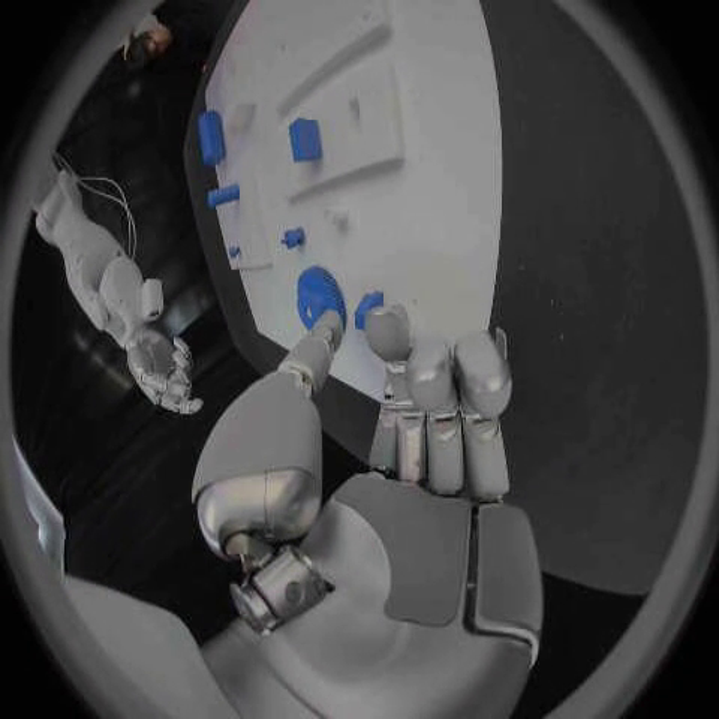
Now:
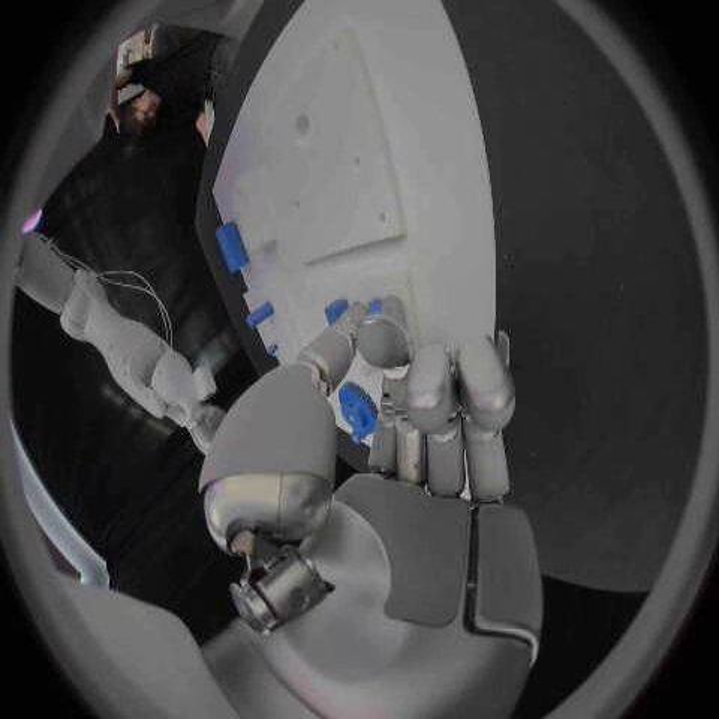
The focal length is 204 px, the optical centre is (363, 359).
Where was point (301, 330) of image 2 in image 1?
[265, 213]
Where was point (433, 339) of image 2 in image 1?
[418, 152]
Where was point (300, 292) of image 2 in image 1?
[269, 159]
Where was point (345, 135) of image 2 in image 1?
out of view
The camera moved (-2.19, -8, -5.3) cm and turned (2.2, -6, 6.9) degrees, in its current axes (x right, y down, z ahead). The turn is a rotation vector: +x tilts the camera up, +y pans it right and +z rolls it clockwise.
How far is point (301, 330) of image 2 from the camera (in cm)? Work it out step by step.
Same point in image 1: (265, 213)
Lens distortion: too large to triangulate
Depth by eye ≈ 25.9 cm
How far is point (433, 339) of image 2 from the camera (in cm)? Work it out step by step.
Same point in image 1: (418, 152)
Lens distortion: too large to triangulate
Depth by eye ≈ 14.1 cm
